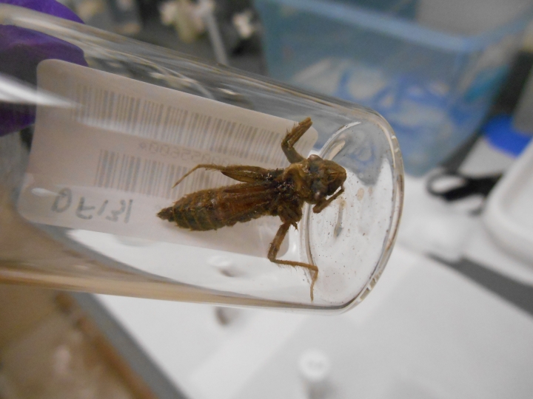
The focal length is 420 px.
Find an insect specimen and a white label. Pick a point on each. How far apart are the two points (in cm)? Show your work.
Insect specimen: pixel (263, 196), depth ≈ 8.3 cm
White label: pixel (142, 157), depth ≈ 7.1 cm
Offset across the image ≈ 2.1 cm
Depth offset = 8.3 − 7.1 = 1.2 cm
Distance = √(offset across the image² + depth offset²) = √(2.1² + 1.2²) = 2.4 cm
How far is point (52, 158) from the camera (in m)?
0.07
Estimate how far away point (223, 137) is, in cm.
7.5
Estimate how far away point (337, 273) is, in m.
0.08
